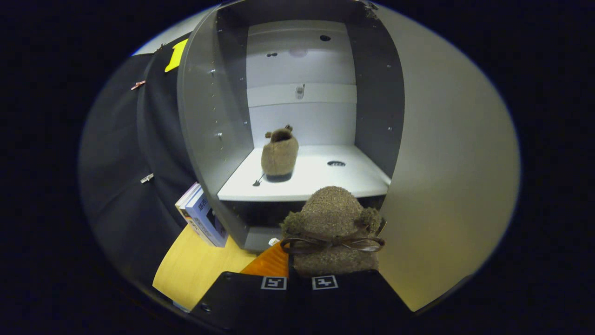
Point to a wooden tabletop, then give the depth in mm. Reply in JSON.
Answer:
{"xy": [195, 265], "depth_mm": 349}

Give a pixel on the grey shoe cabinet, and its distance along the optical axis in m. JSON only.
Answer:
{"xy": [205, 130], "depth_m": 0.210}

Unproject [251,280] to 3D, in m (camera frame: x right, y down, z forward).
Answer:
(-0.028, 0.069, 0.062)

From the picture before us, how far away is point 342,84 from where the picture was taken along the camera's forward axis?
0.370m

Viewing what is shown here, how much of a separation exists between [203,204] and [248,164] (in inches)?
8.70

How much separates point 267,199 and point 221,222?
136mm

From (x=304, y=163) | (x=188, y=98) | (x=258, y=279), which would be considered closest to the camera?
(x=258, y=279)

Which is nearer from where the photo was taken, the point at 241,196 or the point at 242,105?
the point at 241,196

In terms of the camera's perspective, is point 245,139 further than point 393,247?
Yes

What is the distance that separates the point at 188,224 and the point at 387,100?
2.911ft

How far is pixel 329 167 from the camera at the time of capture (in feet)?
1.035

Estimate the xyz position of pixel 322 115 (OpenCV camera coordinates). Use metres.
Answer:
(0.065, -0.202, 0.429)

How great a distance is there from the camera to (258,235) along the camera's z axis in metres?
0.382

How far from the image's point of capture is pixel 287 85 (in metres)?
0.379

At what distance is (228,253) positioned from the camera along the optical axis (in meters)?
0.434

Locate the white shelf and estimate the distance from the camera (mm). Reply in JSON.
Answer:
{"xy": [358, 182], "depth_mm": 259}

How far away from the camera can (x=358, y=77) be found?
1.097 ft

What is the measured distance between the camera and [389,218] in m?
0.250

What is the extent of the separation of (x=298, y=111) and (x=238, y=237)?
434 mm

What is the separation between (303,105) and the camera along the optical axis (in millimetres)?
413
